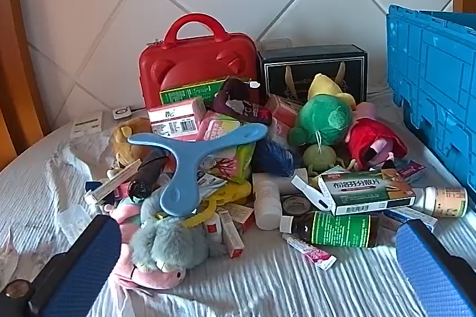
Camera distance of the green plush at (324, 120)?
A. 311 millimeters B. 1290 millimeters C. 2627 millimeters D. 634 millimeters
D
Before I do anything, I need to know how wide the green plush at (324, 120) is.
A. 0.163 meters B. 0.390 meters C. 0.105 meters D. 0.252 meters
C
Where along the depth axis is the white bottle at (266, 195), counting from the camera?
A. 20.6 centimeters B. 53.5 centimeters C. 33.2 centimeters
B
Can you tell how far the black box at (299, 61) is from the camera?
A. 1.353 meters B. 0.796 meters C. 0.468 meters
B
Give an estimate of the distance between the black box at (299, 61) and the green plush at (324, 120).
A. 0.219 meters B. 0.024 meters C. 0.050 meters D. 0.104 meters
A
